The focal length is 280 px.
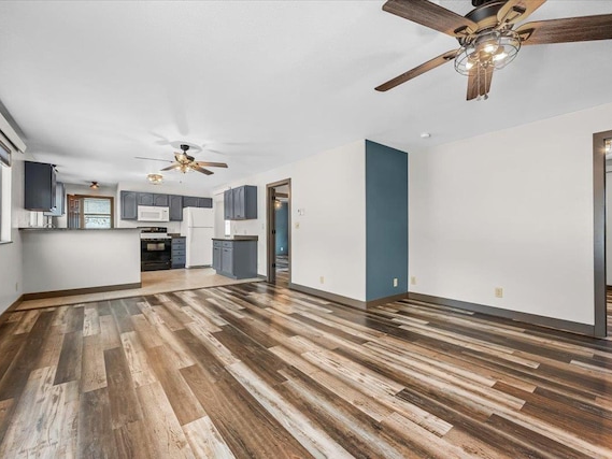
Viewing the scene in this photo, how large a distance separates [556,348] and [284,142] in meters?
3.77

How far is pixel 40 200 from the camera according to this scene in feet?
13.7

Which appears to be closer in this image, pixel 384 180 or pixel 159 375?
pixel 159 375

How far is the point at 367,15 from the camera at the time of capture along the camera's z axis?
1661 millimetres

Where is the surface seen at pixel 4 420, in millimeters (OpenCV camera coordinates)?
(-1655, 1052, 1509)

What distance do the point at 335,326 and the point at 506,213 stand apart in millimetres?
2517

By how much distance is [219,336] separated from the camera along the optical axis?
9.06 ft

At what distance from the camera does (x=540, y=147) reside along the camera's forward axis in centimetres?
325

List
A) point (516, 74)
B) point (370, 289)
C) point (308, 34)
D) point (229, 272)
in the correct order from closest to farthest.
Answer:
point (308, 34) < point (516, 74) < point (370, 289) < point (229, 272)

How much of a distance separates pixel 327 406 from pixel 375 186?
2.96 meters

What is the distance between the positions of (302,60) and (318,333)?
2.47 meters

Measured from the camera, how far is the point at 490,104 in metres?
2.84

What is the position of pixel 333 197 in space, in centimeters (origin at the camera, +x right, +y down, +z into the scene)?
(43, -49, 432)

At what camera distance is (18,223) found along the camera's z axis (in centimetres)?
392

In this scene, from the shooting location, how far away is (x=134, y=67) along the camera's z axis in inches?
84.3

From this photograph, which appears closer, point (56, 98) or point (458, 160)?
point (56, 98)

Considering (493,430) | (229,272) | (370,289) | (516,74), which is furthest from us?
(229,272)

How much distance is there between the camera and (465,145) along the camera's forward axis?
12.7ft

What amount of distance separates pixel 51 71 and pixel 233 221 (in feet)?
17.2

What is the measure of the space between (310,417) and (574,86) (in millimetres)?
3392

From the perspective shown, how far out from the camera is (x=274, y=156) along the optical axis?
4779 millimetres

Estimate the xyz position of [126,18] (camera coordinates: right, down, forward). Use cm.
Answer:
(-107, -126, 165)

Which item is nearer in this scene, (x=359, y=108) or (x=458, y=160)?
(x=359, y=108)
